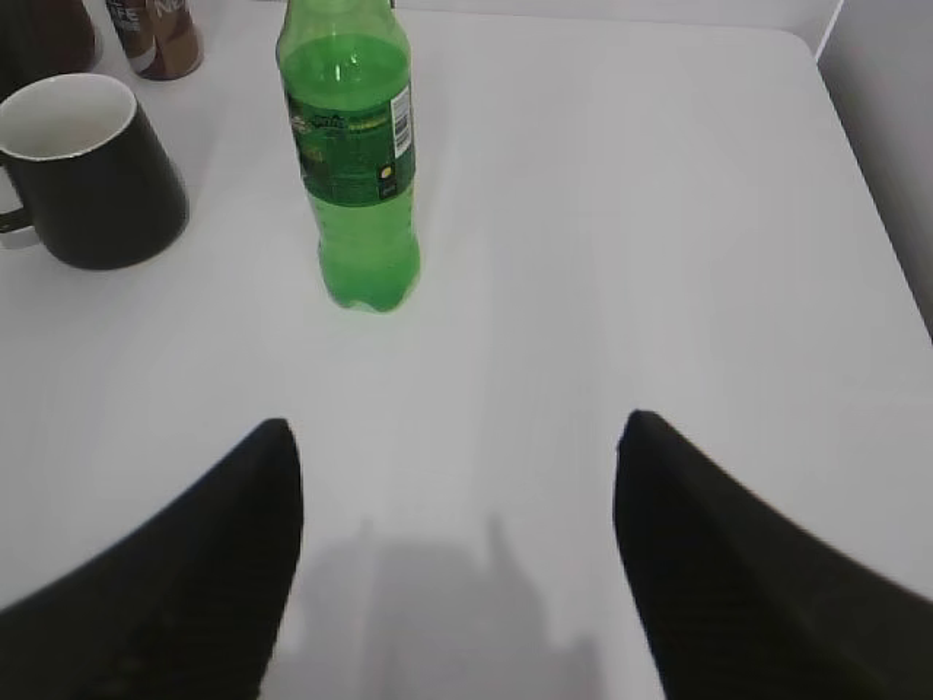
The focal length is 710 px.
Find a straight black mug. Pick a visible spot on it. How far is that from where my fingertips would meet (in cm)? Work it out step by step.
Where the fingertips would meet: at (462, 473), depth ≈ 12.1 cm
Straight black mug: at (98, 188), depth ≈ 38.3 cm
Forward = object depth - fingertip depth = 38.3 - 12.1 = 26.2 cm
Right of the fingertips ≈ -19.6 cm
Down from the fingertips ≈ -9.7 cm
Distance = √(forward² + right² + down²) = √(26.2² + (-19.6)² + (-9.7)²) = 34.1 cm
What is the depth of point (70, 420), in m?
0.373
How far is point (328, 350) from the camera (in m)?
0.402
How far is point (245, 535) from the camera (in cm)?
9.3
